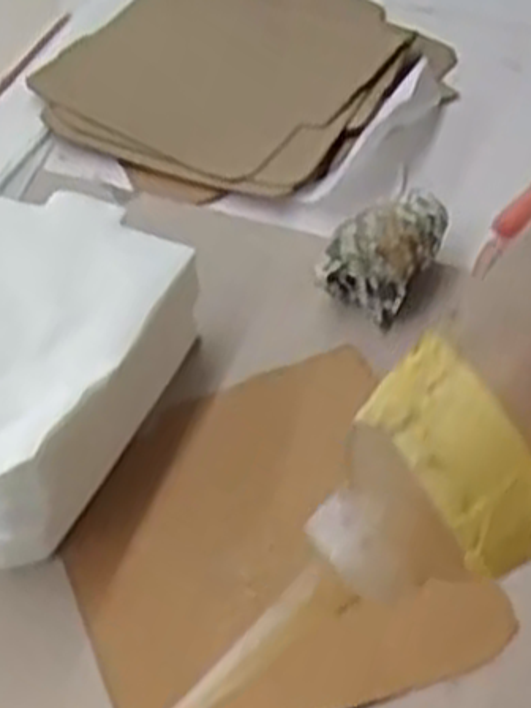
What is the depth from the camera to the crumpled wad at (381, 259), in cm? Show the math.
Edge pixels: (423, 190), (347, 305)
Physical size across the view ≈ 5.4 cm
Size in pixels = sqrt((423 - 347)^2 + (305 - 190)^2) = 138 px
Focal length ≈ 1240 px
Depth = focal length * physical size / size in pixels = 1240 * 5.4 / 138 = 48.5 cm
